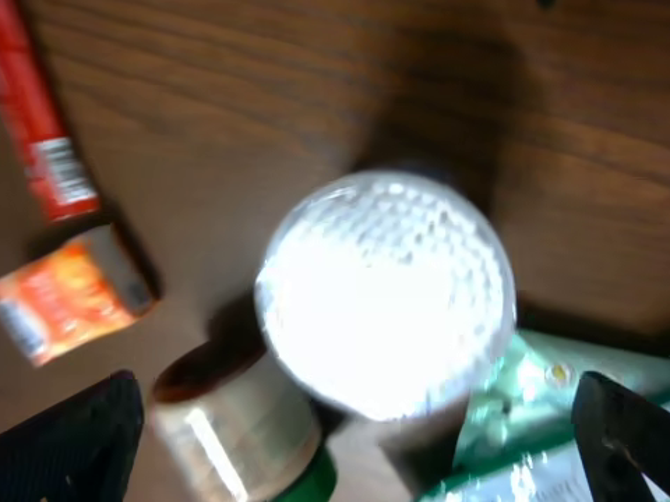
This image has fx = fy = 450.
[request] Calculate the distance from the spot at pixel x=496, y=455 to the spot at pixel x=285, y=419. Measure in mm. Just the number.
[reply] 103
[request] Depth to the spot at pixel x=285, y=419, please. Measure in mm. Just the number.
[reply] 206
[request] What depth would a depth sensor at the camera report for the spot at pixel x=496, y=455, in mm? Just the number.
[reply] 215
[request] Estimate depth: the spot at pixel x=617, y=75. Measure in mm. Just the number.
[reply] 179
